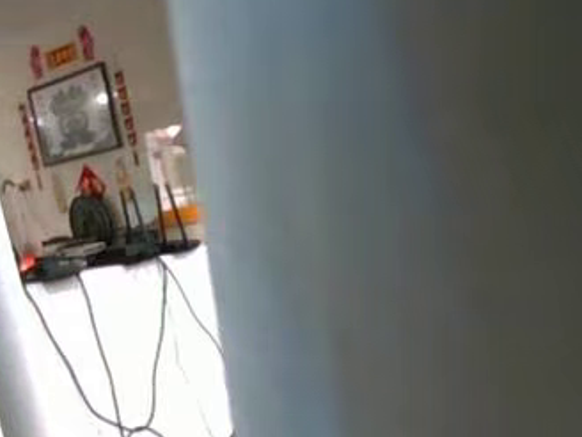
**Compute the depth of pixel x=396, y=308 in camera coordinates. [inches] Round it. Just the number.**
2

**Tell me if pixel x=314, y=272 is nearer to the camera than 4 inches.**
Yep.

**Report the depth value at pixel x=256, y=198. [inches] Round it. Just the number.**
2

